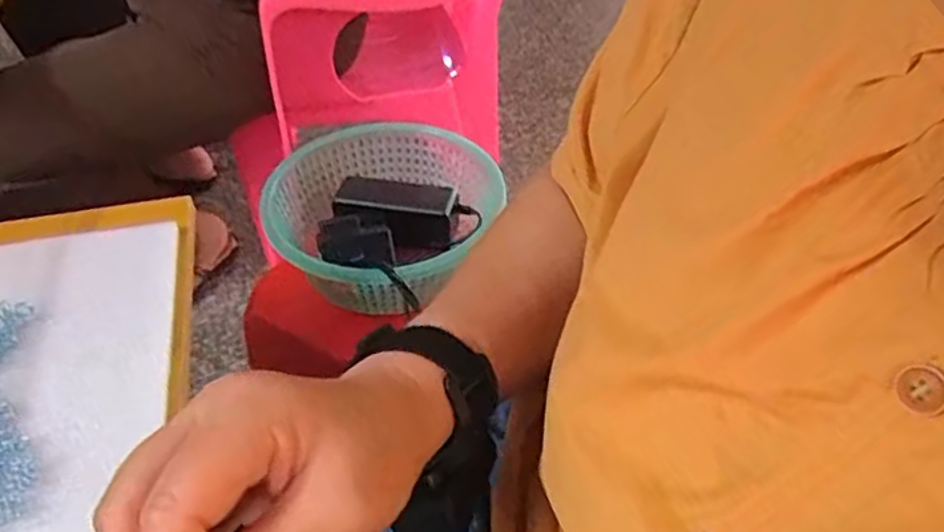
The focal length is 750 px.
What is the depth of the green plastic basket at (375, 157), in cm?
78.3
